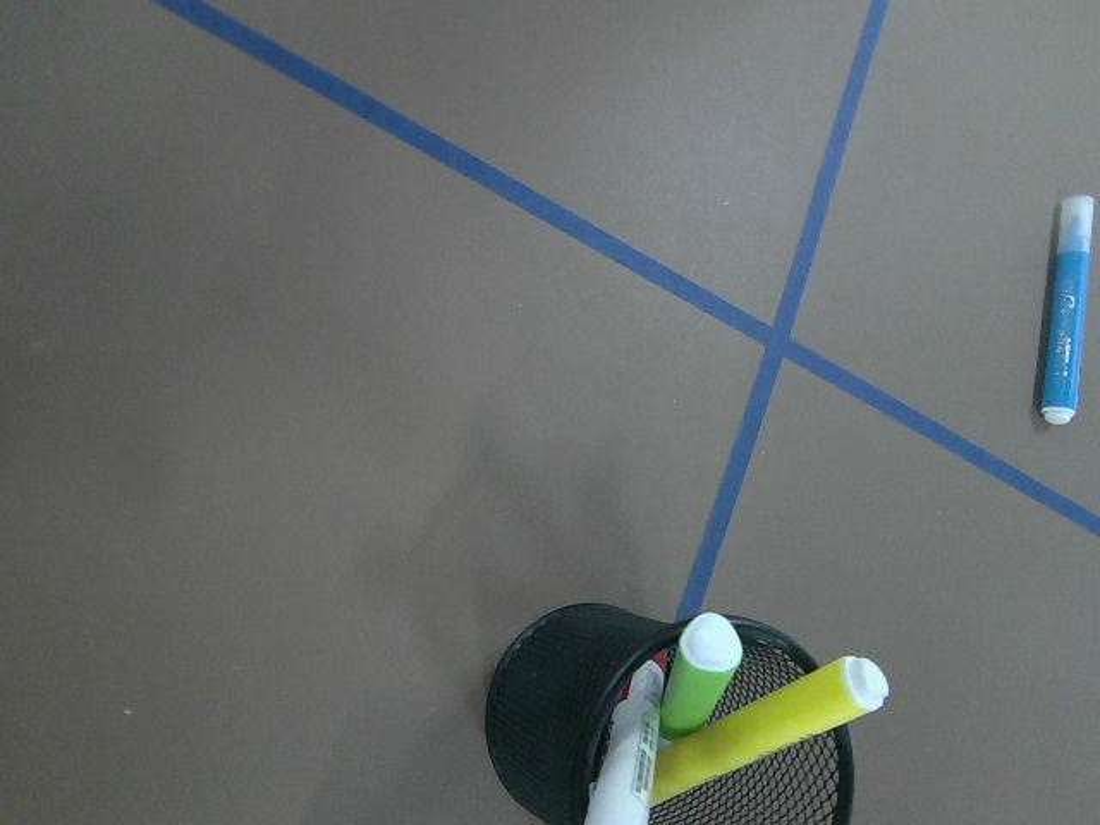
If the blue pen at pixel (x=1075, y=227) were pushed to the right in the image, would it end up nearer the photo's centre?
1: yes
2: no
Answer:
2
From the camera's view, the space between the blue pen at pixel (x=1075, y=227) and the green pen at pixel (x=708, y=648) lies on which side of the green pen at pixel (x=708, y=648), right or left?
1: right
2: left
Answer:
1
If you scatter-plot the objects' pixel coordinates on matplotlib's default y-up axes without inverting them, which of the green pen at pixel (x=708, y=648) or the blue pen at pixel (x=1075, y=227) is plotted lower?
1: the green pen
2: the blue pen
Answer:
2
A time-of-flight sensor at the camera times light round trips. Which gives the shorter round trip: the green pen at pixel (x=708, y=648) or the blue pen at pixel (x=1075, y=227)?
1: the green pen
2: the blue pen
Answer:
1
